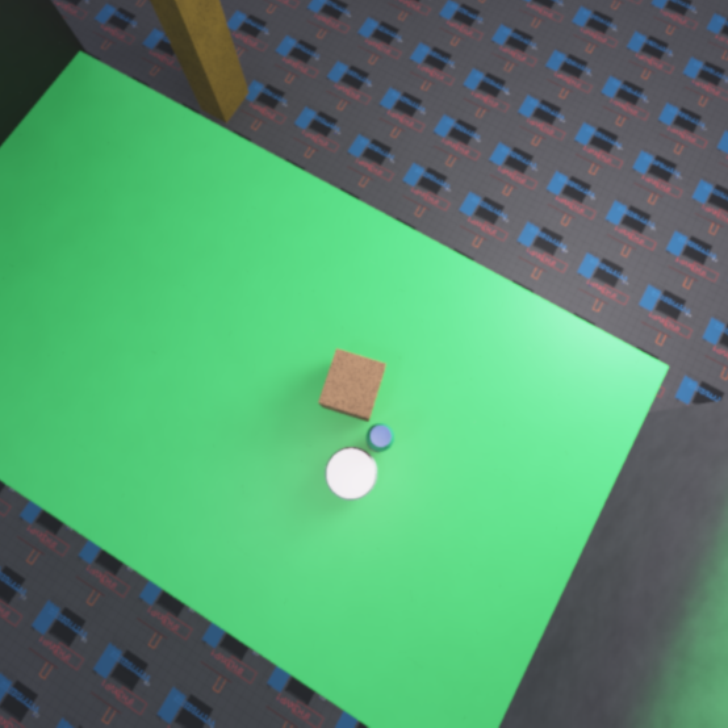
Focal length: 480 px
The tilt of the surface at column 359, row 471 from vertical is 90 degrees.
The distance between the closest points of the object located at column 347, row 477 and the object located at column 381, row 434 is 0.3 in.
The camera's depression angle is 79 degrees.
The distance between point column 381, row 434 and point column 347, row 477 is 5.0 in.
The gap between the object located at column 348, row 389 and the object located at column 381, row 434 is 0.5 in.
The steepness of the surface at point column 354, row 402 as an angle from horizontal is 0 degrees.
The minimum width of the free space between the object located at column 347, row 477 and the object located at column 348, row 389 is 1.8 in.
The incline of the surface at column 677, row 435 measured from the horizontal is 90 degrees.
